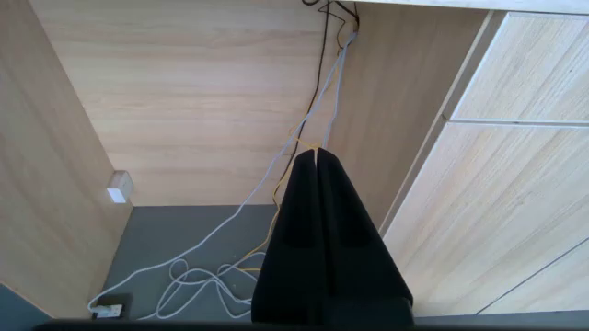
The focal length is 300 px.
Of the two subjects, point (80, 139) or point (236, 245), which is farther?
point (236, 245)

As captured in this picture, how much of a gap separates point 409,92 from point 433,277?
0.463 m

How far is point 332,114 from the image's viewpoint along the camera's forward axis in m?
0.920

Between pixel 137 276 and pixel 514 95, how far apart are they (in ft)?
3.631

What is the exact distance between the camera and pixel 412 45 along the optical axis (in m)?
0.456

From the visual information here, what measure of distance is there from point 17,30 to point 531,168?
1.004 metres

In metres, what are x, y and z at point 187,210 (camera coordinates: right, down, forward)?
(-0.402, 0.135, 1.197)

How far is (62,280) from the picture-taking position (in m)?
0.824

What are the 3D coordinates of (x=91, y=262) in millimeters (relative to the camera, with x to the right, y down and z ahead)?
(-604, 262, 944)

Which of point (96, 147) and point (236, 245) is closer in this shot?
point (96, 147)

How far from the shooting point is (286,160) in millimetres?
1072

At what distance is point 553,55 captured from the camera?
328 millimetres

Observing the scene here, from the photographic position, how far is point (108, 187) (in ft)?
3.318

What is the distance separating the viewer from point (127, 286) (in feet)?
3.317

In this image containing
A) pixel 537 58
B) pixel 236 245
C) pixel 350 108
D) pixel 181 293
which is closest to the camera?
pixel 537 58

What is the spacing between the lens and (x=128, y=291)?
39.40 inches

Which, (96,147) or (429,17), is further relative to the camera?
(96,147)

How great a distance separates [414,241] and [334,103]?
0.462 metres

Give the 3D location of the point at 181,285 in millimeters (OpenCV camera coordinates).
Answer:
(-360, 361, 1022)

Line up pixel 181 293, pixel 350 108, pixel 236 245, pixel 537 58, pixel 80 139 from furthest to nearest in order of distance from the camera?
pixel 236 245 > pixel 181 293 > pixel 80 139 > pixel 350 108 > pixel 537 58

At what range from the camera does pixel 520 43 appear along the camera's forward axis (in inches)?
12.40

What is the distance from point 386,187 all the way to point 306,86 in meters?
0.438

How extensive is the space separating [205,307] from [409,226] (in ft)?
2.366
